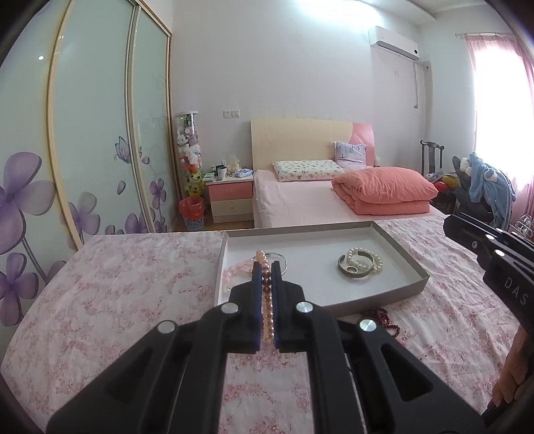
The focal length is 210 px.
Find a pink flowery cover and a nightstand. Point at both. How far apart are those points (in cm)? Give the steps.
Pink flowery cover: pixel (121, 283), depth ≈ 29.2 cm
Nightstand: pixel (230, 196), depth ≈ 199.6 cm
Gap across the image ≈ 33.7 cm
Depth gap = 199.6 - 29.2 = 170.4 cm
Straight-line distance = sqrt(gap across the image^2 + depth gap^2) = sqrt(33.7^2 + 170.4^2) = 173.7 cm
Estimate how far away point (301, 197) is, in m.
1.488
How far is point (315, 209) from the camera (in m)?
1.301
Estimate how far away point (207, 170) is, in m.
2.199
